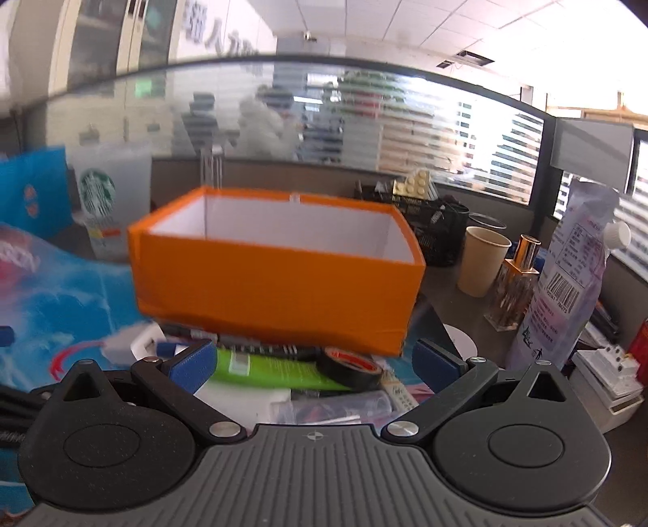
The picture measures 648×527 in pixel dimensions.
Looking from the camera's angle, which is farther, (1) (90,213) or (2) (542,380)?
(1) (90,213)

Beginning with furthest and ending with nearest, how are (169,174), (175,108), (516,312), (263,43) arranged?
(263,43) > (169,174) > (175,108) > (516,312)

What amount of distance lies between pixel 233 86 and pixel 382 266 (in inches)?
19.58

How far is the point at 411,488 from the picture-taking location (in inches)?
1.53

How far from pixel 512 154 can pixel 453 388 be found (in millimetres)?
636

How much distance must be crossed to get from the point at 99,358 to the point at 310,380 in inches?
8.23

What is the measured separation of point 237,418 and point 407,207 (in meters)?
0.407

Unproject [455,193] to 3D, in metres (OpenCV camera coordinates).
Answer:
(0.289, -0.152, 0.549)

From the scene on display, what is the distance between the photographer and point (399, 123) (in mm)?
513

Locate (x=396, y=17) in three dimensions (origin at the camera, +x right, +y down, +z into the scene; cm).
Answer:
(107.4, -319.7, 273.7)

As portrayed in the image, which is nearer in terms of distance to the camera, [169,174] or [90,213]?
[90,213]

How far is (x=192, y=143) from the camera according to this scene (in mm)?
570

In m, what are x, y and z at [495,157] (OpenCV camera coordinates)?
(0.377, -0.229, 0.510)

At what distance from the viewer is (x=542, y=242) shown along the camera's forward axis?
1.710 ft

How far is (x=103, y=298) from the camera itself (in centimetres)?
32.3

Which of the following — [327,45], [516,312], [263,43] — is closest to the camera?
[516,312]

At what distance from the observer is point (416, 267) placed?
0.246m

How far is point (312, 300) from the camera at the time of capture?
0.871 feet

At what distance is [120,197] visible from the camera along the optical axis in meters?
0.381

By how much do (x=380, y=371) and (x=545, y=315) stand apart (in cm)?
17.2

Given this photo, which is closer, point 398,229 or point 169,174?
point 398,229

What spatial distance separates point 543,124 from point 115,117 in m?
0.983

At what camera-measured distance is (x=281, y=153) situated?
0.566m
